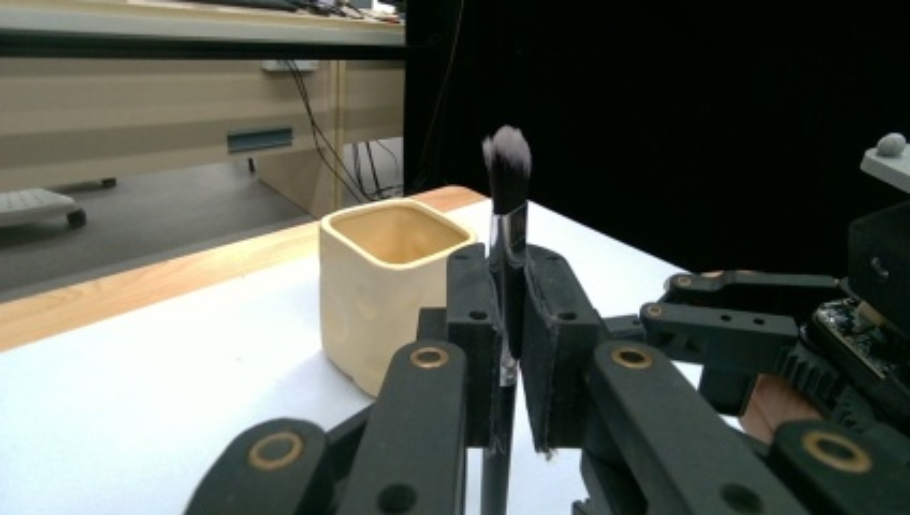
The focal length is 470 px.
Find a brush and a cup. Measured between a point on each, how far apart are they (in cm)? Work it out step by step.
Brush: at (507, 153), depth ≈ 8.7 cm
Cup: at (389, 241), depth ≈ 34.7 cm
Offset across the image ≈ 5.9 cm
Depth offset = 34.7 - 8.7 = 26.0 cm
Distance = √(offset across the image² + depth offset²) = √(5.9² + 26.0²) = 26.7 cm
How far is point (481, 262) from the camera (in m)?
0.100
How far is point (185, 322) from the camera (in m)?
0.356
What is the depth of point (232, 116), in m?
1.375
